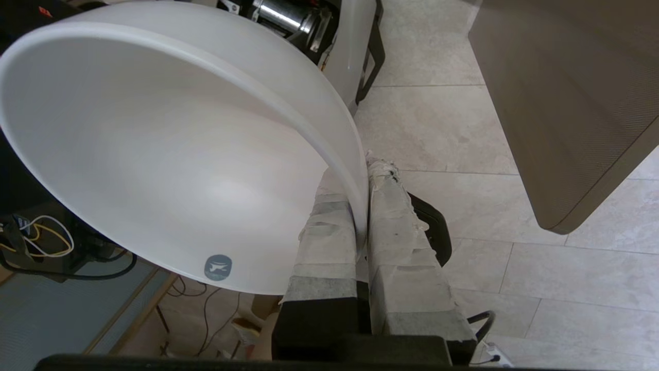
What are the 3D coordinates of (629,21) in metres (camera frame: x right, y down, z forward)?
(0.259, -0.145, 0.288)

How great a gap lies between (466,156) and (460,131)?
0.351 feet

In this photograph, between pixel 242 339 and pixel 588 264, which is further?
pixel 242 339

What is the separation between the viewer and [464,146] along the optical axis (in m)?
1.226

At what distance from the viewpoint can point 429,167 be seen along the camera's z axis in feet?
4.302

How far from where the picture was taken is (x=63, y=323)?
5.424 ft

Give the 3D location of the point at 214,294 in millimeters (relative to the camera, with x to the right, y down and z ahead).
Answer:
(-752, 683, 2154)

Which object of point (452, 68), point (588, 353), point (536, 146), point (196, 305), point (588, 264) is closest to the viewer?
point (536, 146)

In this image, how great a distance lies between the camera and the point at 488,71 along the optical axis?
65.4cm

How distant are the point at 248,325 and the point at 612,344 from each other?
203.0 centimetres

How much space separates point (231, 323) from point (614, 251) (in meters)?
2.128

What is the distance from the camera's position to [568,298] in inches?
60.93

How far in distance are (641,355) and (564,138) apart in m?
2.056

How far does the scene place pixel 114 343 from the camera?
5.731ft

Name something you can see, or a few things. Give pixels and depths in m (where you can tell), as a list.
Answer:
- open cabinet door (567, 103): 0.343 m
- dish (170, 155)

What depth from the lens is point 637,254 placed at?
1.329 m

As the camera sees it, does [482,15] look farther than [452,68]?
No

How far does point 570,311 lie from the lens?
159.2cm
